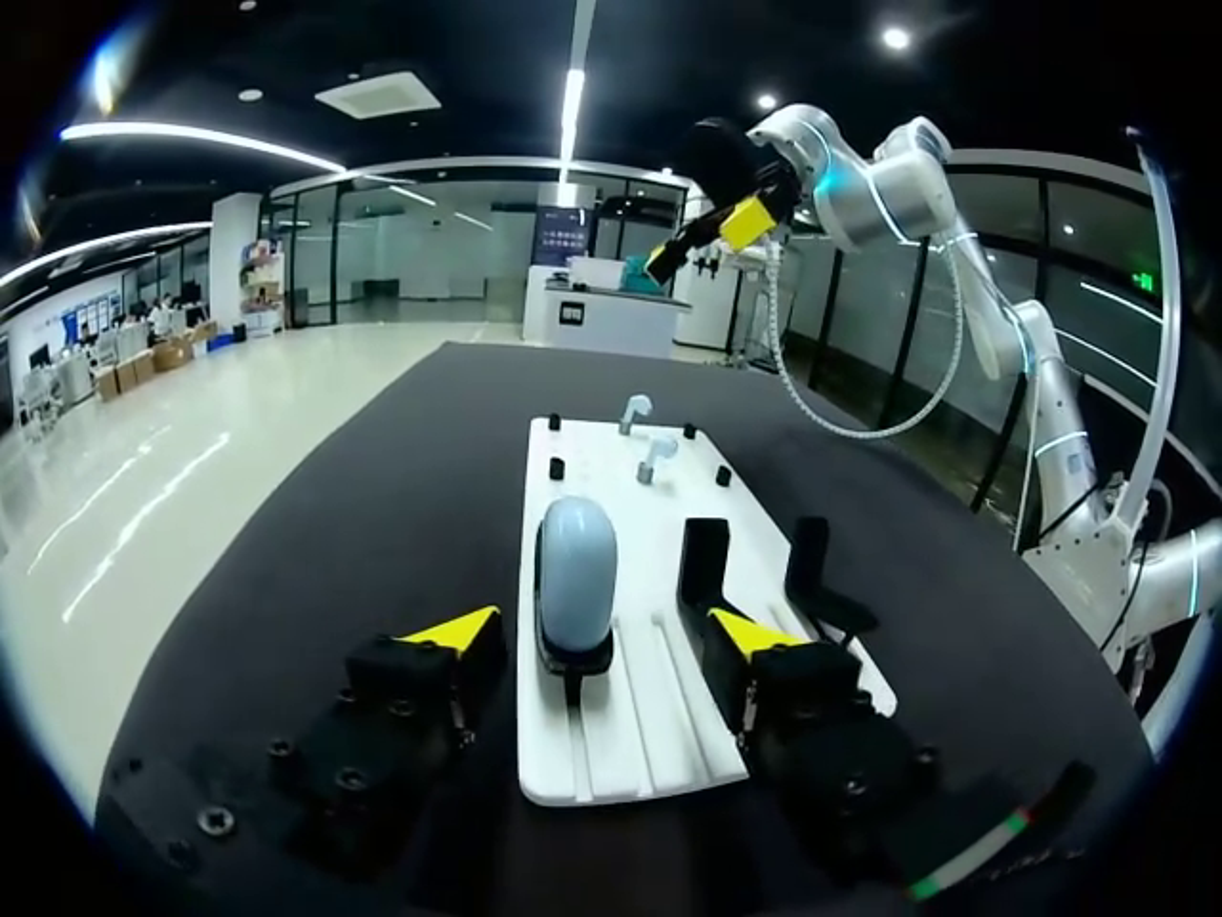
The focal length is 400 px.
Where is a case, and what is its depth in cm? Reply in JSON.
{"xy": [575, 575], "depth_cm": 11.4}
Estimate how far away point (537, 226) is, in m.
3.700
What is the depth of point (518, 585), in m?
0.182
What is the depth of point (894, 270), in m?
2.324
